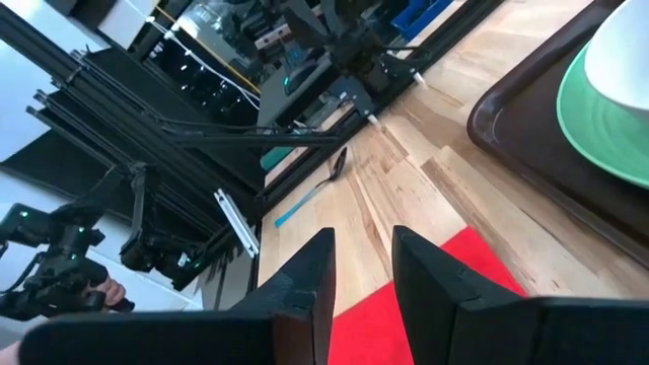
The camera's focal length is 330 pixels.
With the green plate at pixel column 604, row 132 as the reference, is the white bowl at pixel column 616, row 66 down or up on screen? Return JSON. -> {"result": "up"}
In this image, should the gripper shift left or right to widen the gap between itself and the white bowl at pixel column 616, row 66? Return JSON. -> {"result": "left"}
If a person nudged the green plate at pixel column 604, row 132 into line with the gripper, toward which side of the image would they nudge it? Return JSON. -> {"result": "left"}
